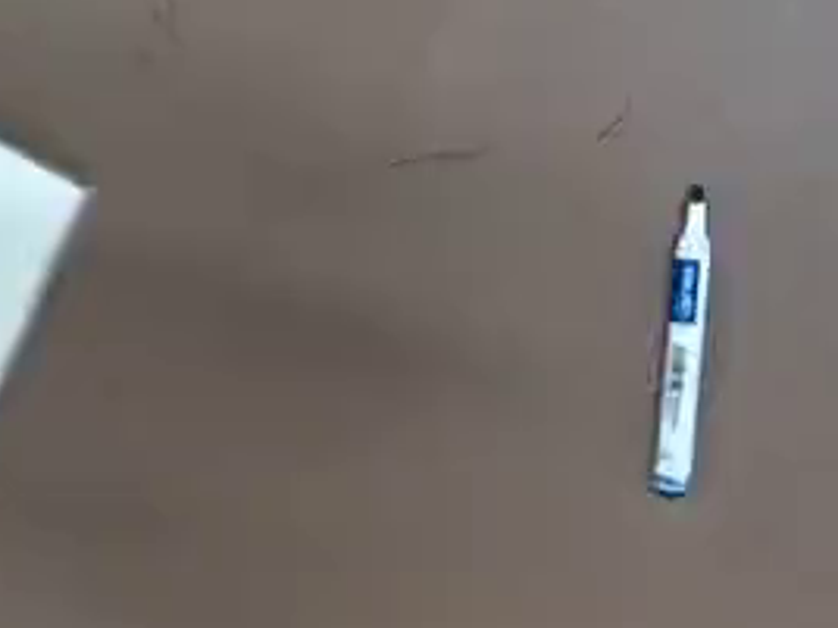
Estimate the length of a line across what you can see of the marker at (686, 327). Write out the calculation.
Actual span ≈ 13.5 cm
Endpoints: (669, 498), (700, 190)
Span in the image = sqrt((700 - 669)^2 + (498 - 190)^2) = 310 px
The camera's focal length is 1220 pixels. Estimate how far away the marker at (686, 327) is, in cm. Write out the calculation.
Distance = focal length * actual span / span in the image = 1220 * 13.5 / 310 = 53.1 cm
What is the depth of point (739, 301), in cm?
52.3
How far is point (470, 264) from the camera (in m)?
0.526
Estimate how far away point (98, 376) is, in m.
0.548
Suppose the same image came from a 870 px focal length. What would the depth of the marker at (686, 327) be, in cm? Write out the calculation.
Distance = focal length * actual span / span in the image = 870 * 13.5 / 310 = 37.9 cm
